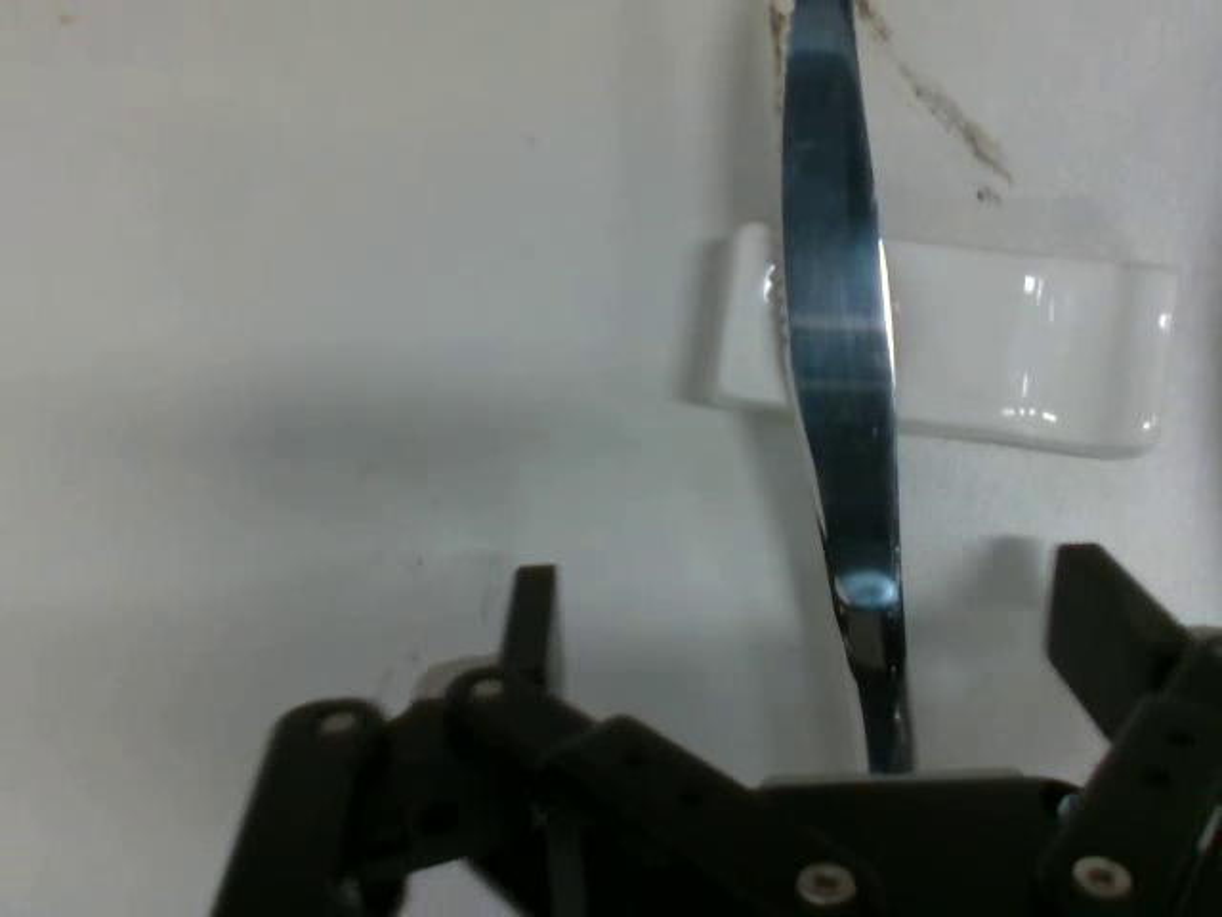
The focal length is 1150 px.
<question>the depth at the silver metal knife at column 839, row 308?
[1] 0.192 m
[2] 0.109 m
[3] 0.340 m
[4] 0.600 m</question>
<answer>[1]</answer>
